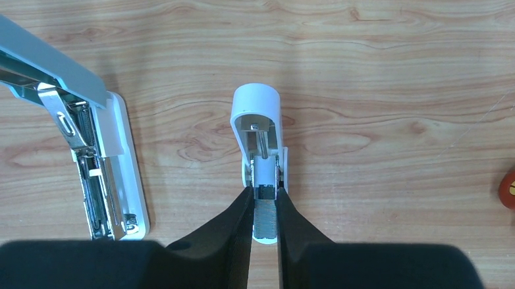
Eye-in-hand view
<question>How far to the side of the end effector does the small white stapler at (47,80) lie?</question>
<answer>Left by 109 mm.</answer>
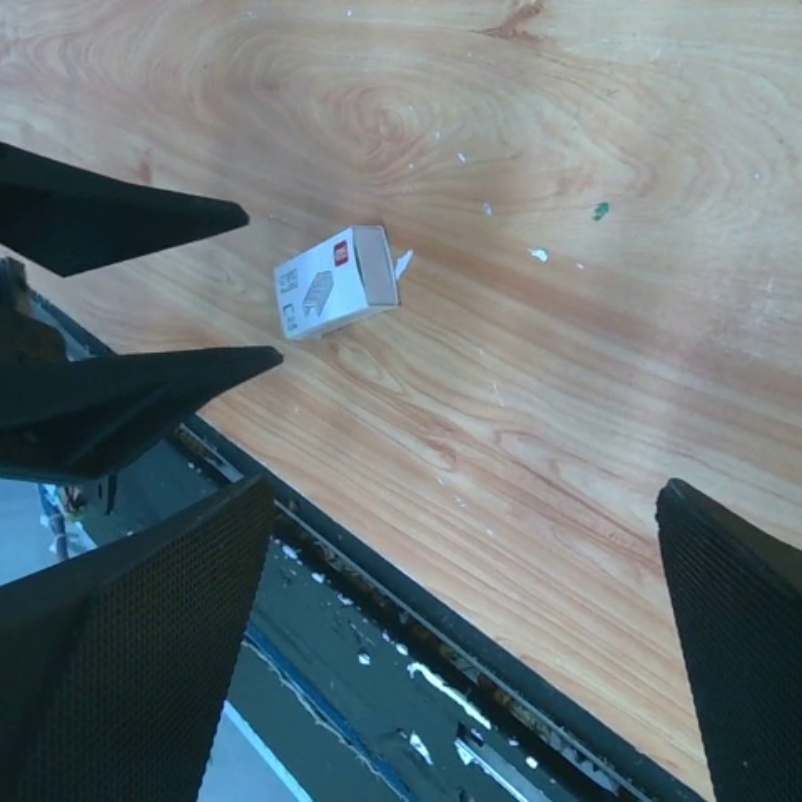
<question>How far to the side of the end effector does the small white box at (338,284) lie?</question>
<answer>Left by 51 mm.</answer>
